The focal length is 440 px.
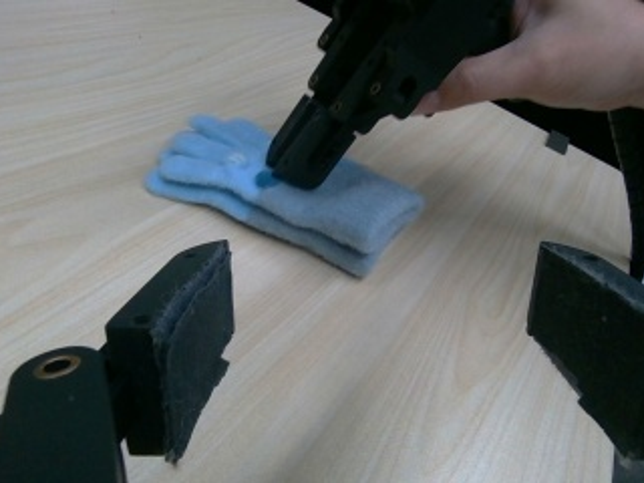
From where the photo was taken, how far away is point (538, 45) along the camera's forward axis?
0.596 ft

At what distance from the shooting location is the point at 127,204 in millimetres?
214

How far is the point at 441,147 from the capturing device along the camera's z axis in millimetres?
347

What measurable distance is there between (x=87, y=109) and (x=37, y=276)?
12.7 centimetres

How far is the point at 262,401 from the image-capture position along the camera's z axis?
16.0cm

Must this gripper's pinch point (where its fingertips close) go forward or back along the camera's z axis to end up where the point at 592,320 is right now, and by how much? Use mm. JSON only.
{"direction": "back", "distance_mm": 35}

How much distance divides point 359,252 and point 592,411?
13.5 cm

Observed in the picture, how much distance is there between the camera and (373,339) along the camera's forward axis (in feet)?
0.632

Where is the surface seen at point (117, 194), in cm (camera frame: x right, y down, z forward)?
(-9.9, -2.3, 21.7)

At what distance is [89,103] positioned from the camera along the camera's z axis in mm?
264

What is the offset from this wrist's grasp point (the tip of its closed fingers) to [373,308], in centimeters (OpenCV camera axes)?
(0.9, 2.4, 9.3)

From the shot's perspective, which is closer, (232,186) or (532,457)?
(532,457)

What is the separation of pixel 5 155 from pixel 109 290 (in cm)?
9.9

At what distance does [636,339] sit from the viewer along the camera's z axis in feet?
0.225

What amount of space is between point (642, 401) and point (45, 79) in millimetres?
323

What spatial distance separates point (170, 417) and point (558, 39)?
0.665 feet

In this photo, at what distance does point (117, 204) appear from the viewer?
21.2 centimetres

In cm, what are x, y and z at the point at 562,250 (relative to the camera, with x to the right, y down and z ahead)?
(5.1, 0.2, 8.9)

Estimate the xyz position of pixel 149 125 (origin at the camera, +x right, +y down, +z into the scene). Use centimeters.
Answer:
(-10.2, -6.9, 26.5)

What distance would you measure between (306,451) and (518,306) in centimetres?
14.3

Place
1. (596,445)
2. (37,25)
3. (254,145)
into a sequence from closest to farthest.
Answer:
1. (596,445)
2. (254,145)
3. (37,25)

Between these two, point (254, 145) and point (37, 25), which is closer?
point (254, 145)

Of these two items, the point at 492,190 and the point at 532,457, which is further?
the point at 492,190

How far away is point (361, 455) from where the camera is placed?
154mm

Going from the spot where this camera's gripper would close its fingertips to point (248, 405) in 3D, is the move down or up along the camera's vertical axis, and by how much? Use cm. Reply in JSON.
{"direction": "down", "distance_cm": 5.1}

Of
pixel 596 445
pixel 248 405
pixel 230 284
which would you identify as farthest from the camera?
pixel 596 445

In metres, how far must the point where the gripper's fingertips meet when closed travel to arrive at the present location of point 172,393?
0.060
